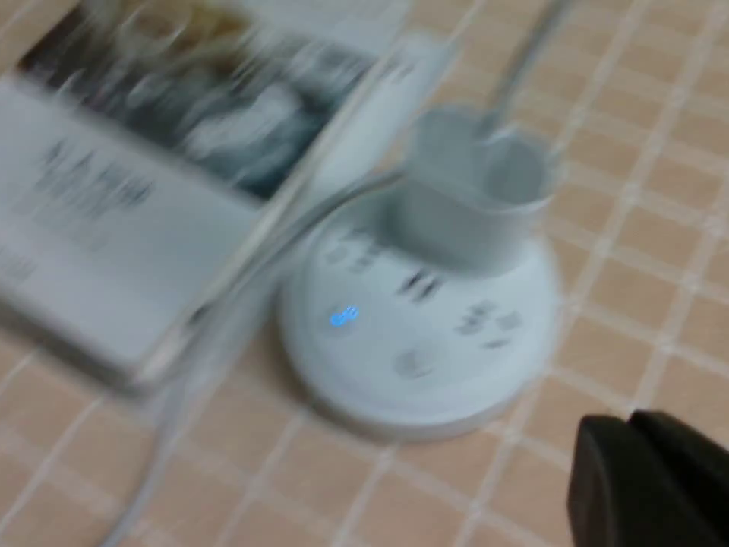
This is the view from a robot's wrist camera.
distance from camera to the spot at pixel (675, 107)?
A) 84 cm
B) 42 cm
B
So how far away from us is the spot at pixel (224, 210) in this picture?
A) 52 cm
B) 76 cm
C) 24 cm
D) 36 cm
D
What's the 3D distance the spot at pixel (471, 284) to the spot at pixel (157, 345)?
A) 10 cm
B) 6 cm
C) 15 cm
D) 24 cm
C
distance from camera to the spot at pixel (80, 258)?
A) 17 cm
B) 35 cm
C) 24 cm
B
Which is the more faraway one, the spot at pixel (471, 284) or the spot at pixel (191, 34)?
A) the spot at pixel (191, 34)
B) the spot at pixel (471, 284)
A
